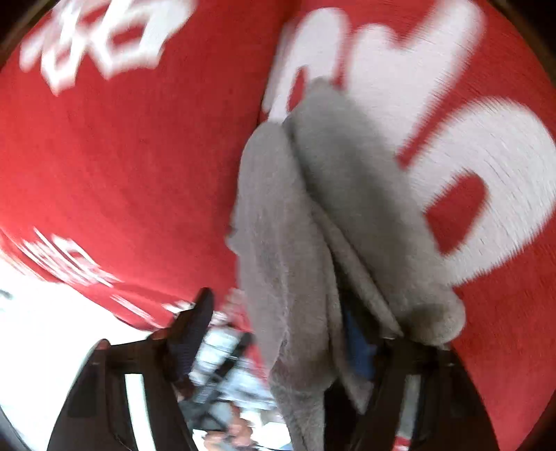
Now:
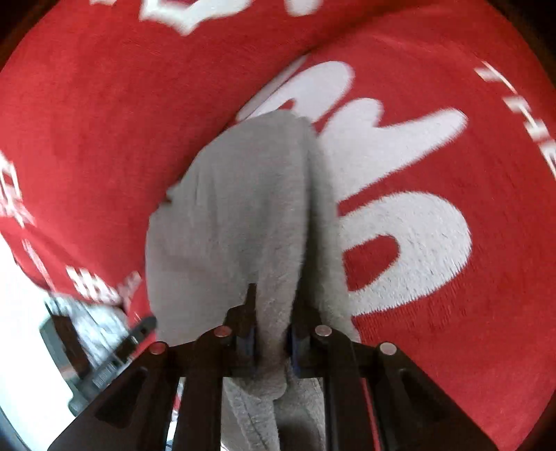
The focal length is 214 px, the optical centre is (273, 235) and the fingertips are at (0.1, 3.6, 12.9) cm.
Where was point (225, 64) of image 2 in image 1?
[213, 70]
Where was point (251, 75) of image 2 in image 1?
[246, 67]
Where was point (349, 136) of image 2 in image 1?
[376, 73]
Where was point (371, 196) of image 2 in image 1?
[430, 130]
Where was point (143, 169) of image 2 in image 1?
[197, 198]
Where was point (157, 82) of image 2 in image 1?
[161, 119]
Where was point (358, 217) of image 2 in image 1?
[427, 162]
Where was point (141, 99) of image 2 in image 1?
[157, 140]
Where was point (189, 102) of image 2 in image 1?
[204, 121]
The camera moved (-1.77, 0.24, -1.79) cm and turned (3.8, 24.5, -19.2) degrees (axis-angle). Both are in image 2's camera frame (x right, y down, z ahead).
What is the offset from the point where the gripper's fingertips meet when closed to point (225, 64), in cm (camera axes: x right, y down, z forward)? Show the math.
In image 1: (213, 70)
Lens distortion: too large to triangulate
Estimated depth ≈ 15.6 cm
Right of the camera ≈ -4.7 cm
Down from the camera ≈ -16.8 cm
Offset = (right, down, depth) − fingertips = (-4.7, -16.8, 15.6) − (0.1, 3.6, 12.9) = (-4.8, -20.4, 2.7) cm
Would the fingertips close on that exact spot? no
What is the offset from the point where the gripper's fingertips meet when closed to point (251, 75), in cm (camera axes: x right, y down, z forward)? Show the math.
In image 1: (246, 67)
Lens distortion: too large to triangulate
Estimated depth ≈ 18.4 cm
Right of the camera ≈ -2.4 cm
Down from the camera ≈ -17.4 cm
Offset = (right, down, depth) − fingertips = (-2.4, -17.4, 18.4) − (0.1, 3.6, 12.9) = (-2.5, -21.0, 5.5) cm
Would the fingertips close on that exact spot? no
